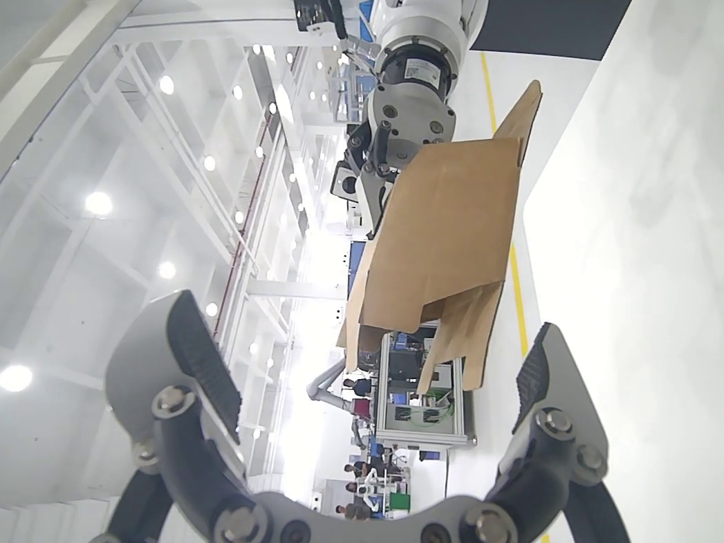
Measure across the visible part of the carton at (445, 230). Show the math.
Physical span ≈ 8.0 cm
Edges: (383, 217), (510, 245)
Apparent span = √((510 - 383)² + (245 - 217)²) = 130 px
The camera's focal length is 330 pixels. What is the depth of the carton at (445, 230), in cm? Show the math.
Distance from the camera = focal length × physical span / apparent span = 330 × 8.0 / 130 = 20.3 cm
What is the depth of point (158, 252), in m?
5.128
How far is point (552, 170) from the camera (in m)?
0.559
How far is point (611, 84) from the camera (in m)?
0.402
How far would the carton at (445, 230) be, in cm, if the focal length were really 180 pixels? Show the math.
Distance from the camera = focal length × physical span / apparent span = 180 × 8.0 / 130 = 11.1 cm
